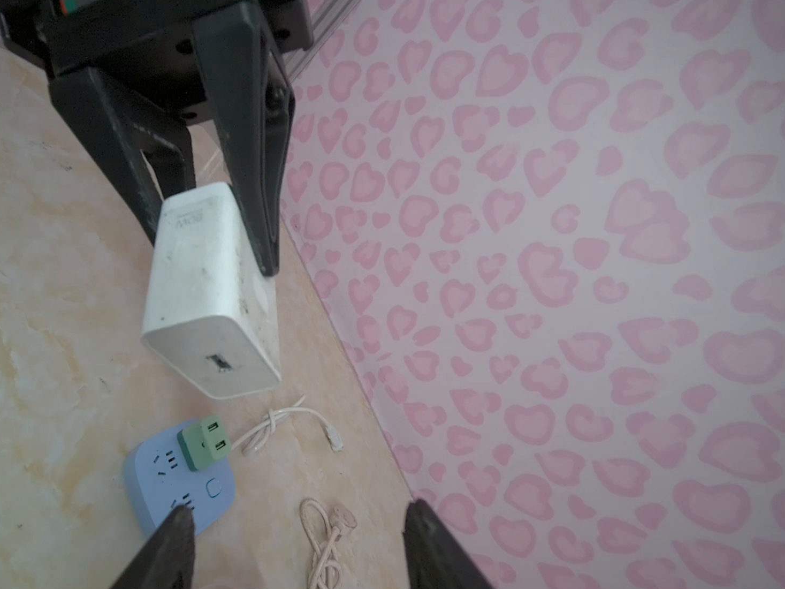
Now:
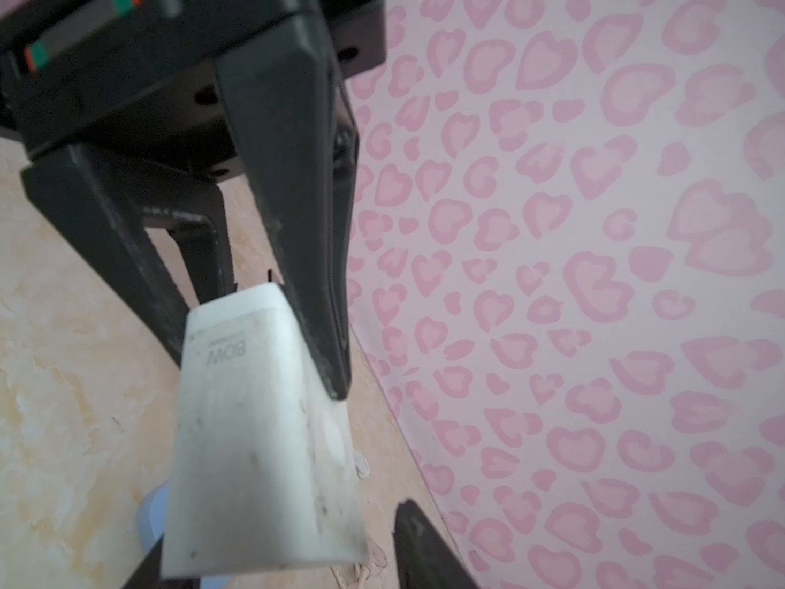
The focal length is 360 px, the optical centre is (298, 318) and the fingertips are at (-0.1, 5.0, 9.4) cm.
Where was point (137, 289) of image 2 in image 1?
[127, 180]
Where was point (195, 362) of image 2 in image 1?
[167, 227]
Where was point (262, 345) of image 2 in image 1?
[213, 215]
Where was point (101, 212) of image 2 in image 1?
[106, 117]
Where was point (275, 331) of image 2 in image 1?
[222, 208]
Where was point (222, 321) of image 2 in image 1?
[187, 203]
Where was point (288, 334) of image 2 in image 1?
[231, 211]
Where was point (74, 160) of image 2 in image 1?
[91, 78]
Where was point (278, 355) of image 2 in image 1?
[224, 220]
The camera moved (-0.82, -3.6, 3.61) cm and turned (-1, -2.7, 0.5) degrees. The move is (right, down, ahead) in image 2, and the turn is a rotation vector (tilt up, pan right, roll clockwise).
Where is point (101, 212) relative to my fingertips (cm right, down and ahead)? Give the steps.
Match in image 1: (106, 117)
Lens distortion: small, but non-square pixels can throw off triangulation
Depth: about 8.3 cm
Right of the camera = (x - centre x) * depth / focal length = (101 - 298) * 8.3 / 360 = -4.5 cm
Down from the camera = (y - centre y) * depth / focal length = (212 - 318) * 8.3 / 360 = -2.4 cm
From the fingertips = (right, down, depth) - fingertips = (-4.5, -2.4, 8.3) - (-0.1, 5.0, 9.4) = (-4.4, -7.4, -1.1) cm
Between the fingers? no
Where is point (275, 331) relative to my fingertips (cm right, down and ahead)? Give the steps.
Match in image 1: (222, 208)
Lens distortion: small, but non-square pixels can throw off triangulation
Depth: about 8.0 cm
Right of the camera = (x - centre x) * depth / focal length = (275 - 298) * 8.0 / 360 = -0.5 cm
Down from the camera = (y - centre y) * depth / focal length = (331 - 318) * 8.0 / 360 = 0.3 cm
From the fingertips = (right, down, depth) - fingertips = (-0.5, 0.3, 8.0) - (-0.1, 5.0, 9.4) = (-0.4, -4.7, -1.4) cm
Between the fingers? no
